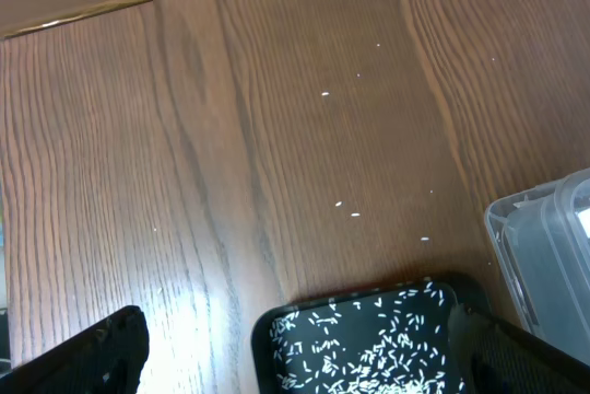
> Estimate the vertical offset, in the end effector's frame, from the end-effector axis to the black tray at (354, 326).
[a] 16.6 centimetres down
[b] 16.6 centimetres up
[a] 16.6 centimetres down
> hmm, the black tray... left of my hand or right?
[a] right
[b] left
[a] right
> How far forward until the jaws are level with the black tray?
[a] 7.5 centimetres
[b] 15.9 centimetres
[b] 15.9 centimetres
